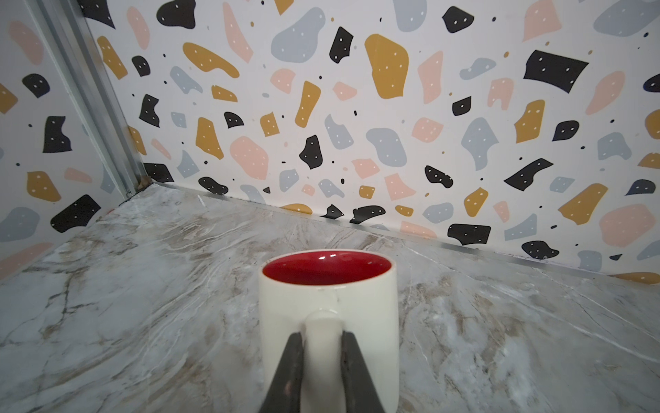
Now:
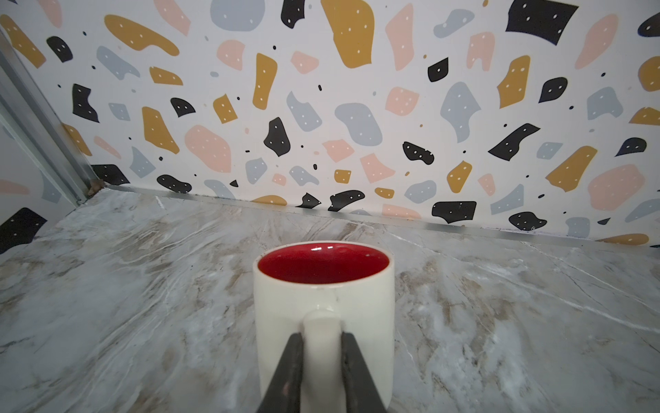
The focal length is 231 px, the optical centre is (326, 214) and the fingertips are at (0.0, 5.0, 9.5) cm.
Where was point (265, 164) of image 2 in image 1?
[298, 175]
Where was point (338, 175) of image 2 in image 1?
[362, 191]
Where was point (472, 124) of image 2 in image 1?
[490, 154]
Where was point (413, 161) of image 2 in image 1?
[433, 183]
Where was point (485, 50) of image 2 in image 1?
[505, 92]
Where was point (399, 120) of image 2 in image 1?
[423, 146]
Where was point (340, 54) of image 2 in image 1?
[376, 87]
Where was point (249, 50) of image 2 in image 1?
[299, 77]
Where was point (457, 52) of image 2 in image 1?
[479, 92]
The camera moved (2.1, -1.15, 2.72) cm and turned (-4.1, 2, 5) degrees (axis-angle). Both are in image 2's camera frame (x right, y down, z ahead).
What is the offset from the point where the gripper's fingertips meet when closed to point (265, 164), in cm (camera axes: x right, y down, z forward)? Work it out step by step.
Same point in image 1: (298, 175)
Lens distortion: small
With the camera's turn undone = (298, 175) rotated by (4.1, -2, -5) degrees = (285, 161)
Shift in x = 285 - 265 = 20 px
Pixels from centre = 285 - 326 = -41 px
Depth = (focal length × move right - pixels from centre × move ahead) / shift = (231 × 2.1 - (-41) × 2.72) / 20 = (485.1 - (-111.52)) / 20 = 596.62 / 20 = 29.8 cm
Right of the camera ≈ -7.8 cm
Down from the camera ≈ -6.0 cm
From the fingertips = (right, down, depth) - fingertips = (-7.8, -6.0, 29.8) - (0.0, 5.0, 9.5) = (-7.8, -11.0, 20.3) cm
If I closed now, would that point be between the fingertips? no
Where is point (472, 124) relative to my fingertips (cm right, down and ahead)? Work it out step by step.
Same point in image 1: (490, 154)
Lens distortion: small
With the camera's turn undone = (490, 154) rotated by (4.1, -2, -5) degrees = (475, 124)
Shift in x = 475 - 472 = 3 px, too small to triangulate
Depth by eye ≈ 25.3 cm
Right of the camera ≈ 16.0 cm
Down from the camera ≈ -9.3 cm
From the fingertips = (right, down, depth) - fingertips = (16.0, -9.3, 25.3) - (0.0, 5.0, 9.5) = (16.0, -14.3, 15.8) cm
If I closed now, would that point be between the fingertips? no
